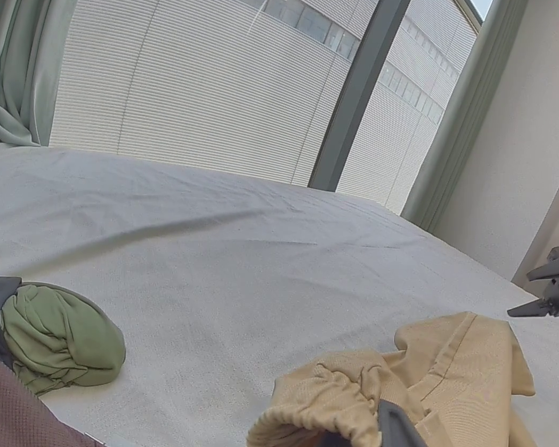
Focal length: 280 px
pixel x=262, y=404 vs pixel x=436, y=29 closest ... pixel x=262, y=404
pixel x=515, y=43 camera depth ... 149 cm
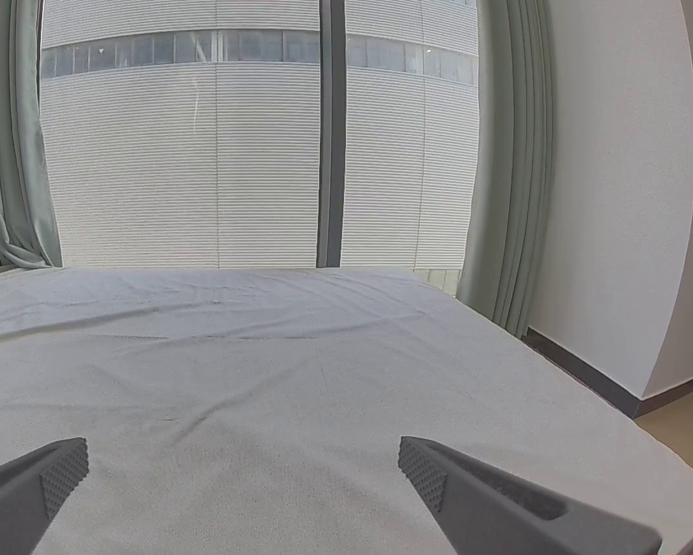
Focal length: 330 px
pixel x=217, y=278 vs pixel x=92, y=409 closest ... pixel x=92, y=409
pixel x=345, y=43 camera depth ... 136 cm
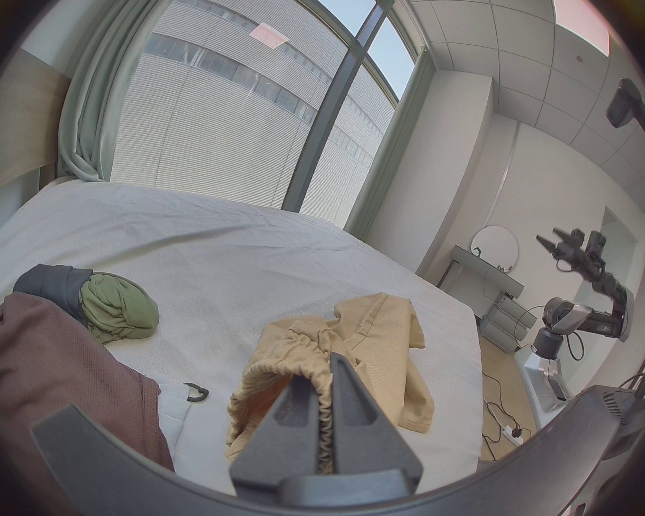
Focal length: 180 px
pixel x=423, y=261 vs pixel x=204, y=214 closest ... pixel x=204, y=214
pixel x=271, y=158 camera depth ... 126 cm
